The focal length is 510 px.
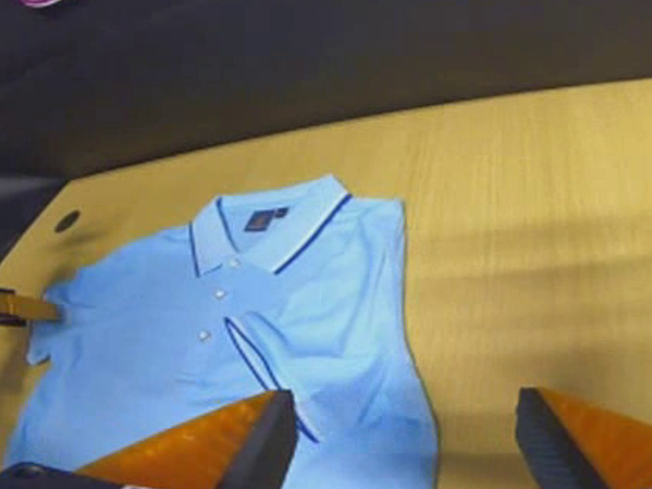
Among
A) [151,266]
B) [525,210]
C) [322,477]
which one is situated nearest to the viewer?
[322,477]

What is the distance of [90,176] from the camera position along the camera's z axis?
0.81m

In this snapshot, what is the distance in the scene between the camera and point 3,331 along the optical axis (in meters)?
0.57

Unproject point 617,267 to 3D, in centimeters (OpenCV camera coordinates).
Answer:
(20.9, 2.3, 31.5)

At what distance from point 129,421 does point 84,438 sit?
5.5 cm

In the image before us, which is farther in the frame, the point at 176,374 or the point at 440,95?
the point at 440,95

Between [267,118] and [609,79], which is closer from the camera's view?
[609,79]

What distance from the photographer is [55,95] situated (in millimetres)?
549

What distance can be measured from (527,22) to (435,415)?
409 millimetres

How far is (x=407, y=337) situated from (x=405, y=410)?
69 millimetres

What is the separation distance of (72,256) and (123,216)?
0.327 ft

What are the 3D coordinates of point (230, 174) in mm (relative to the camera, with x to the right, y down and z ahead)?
(-123, -98, 617)

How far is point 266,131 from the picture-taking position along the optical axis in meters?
0.63

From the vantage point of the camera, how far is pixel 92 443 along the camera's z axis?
365 millimetres

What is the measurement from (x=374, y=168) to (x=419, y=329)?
0.23m

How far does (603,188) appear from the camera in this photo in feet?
1.22

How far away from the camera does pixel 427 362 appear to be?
324 mm

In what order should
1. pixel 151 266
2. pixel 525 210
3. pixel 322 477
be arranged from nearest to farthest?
1. pixel 322 477
2. pixel 525 210
3. pixel 151 266

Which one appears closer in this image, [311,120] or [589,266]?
[589,266]

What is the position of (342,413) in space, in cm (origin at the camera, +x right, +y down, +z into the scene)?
(0.8, 12.4, 30.3)

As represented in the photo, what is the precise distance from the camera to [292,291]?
15.88 inches

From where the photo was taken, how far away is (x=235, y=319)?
0.41 metres

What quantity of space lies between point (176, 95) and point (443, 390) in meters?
0.48
